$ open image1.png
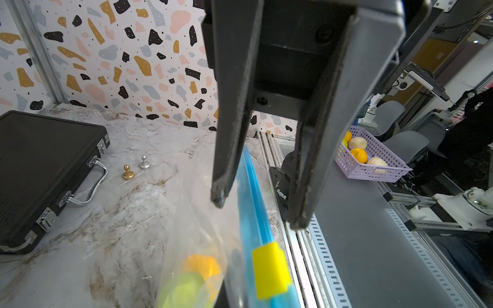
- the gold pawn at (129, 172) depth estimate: 445 mm
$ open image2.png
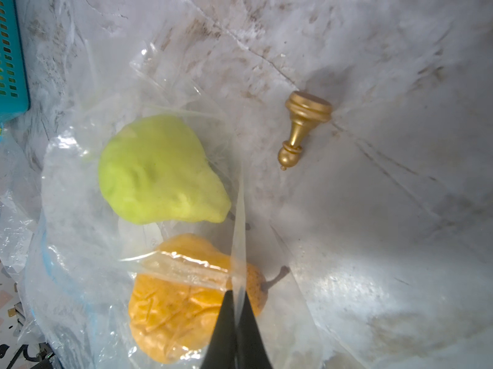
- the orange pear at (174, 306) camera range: 114 mm
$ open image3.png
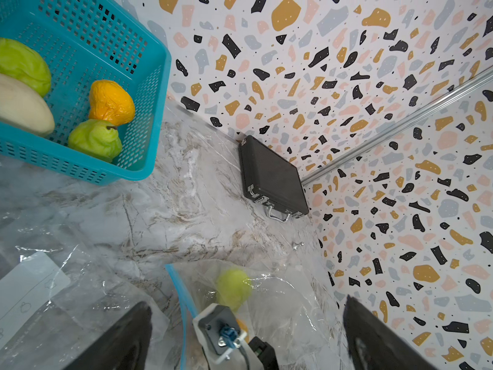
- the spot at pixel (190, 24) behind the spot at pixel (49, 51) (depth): 88 mm
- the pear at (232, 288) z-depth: 428 mm
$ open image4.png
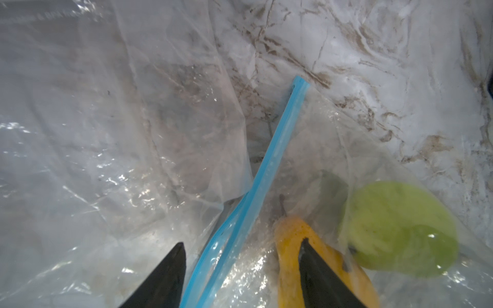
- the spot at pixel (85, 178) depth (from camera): 118 mm
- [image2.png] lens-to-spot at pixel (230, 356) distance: 61 mm
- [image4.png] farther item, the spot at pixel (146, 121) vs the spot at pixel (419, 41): The spot at pixel (419, 41)
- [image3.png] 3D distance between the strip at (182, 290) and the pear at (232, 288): 119 mm
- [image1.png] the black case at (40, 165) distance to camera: 346 mm
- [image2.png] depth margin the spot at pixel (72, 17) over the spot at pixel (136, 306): 119 mm
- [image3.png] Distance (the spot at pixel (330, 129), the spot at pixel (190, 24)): 578 mm
